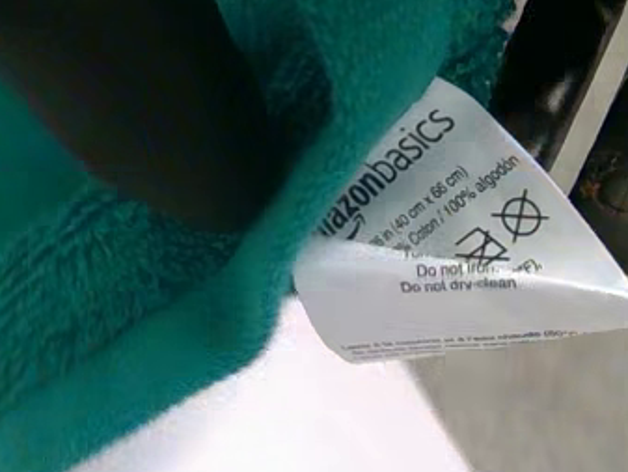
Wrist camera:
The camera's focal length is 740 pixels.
From the lens, the spot at (401,400) is about 0.714 m away.
The spot at (425,459) has a depth from the camera of 0.692 m.
The spot at (494,458) appears at a camera distance of 0.741 m.
In camera coordinates, the spot at (558,374) has a depth of 0.697 m.
The depth of the spot at (384,364) is 0.723 m.
The spot at (466,400) appears at a camera distance of 0.741 m.
The estimated distance from the spot at (466,400) to the spot at (545,364) is 0.090 m.
